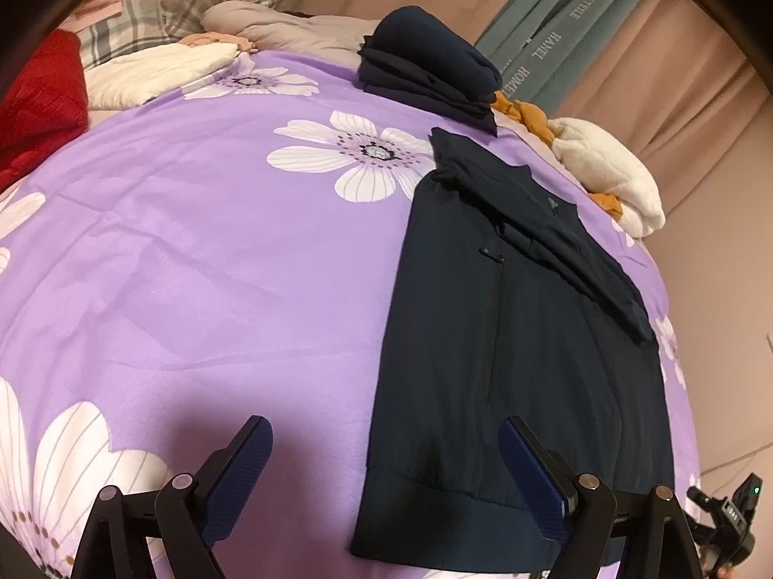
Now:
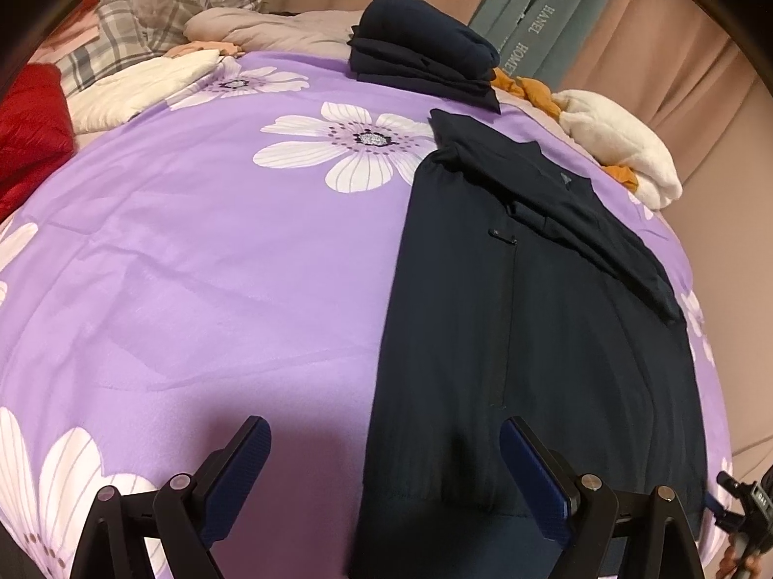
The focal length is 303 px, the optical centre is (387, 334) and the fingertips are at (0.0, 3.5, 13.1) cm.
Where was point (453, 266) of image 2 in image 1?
[447, 278]
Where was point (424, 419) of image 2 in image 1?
[420, 411]
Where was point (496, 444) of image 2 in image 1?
[488, 439]
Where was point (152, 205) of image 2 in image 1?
[167, 192]
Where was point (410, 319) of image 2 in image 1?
[409, 322]
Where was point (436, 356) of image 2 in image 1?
[431, 356]
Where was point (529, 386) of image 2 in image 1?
[511, 391]
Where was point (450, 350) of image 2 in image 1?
[443, 353]
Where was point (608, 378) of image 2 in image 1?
[581, 390]
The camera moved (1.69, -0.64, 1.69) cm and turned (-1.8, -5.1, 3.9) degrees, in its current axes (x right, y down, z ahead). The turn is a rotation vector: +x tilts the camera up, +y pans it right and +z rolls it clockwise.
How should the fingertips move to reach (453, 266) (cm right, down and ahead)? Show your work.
Same point in image 1: (447, 278)
Lens distortion: small
Without the rotation = (447, 278) rotated by (1.8, 5.1, -3.9) degrees = (472, 262)
Disparity in x = 472 - 453 = 19 px
Pixels from centre = 472 - 387 = 85 px
Depth = (focal length · move right - pixels from centre · move ahead) / disparity = (303 · 1.69 - 85 · 1.69) / 19 = (512.07 - 143.65) / 19 = 368.42 / 19 = 19.4 cm
Right of the camera ≈ 4.3 cm
Down from the camera ≈ -4.6 cm
From the fingertips = (right, down, depth) - fingertips = (4.3, -4.6, 19.4) - (0.0, 3.5, 13.1) = (4.3, -8.1, 6.3) cm
Would the fingertips close on that exact spot? no
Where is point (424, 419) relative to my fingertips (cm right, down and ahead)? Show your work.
Same point in image 1: (420, 411)
Lens distortion: small
Without the rotation = (420, 411) rotated by (1.8, 5.1, -3.9) degrees = (452, 399)
Disparity in x = 452 - 424 = 28 px
Pixels from centre = 452 - 387 = 65 px
Depth = (focal length · move right - pixels from centre · move ahead) / disparity = (303 · 1.69 - 65 · 1.69) / 28 = (512.07 - 109.85) / 28 = 402.22 / 28 = 14.4 cm
Right of the camera ≈ 1.8 cm
Down from the camera ≈ 4.2 cm
From the fingertips = (right, down, depth) - fingertips = (1.8, 4.2, 14.4) - (0.0, 3.5, 13.1) = (1.8, 0.7, 1.3) cm
Would the fingertips close on that exact spot? maybe
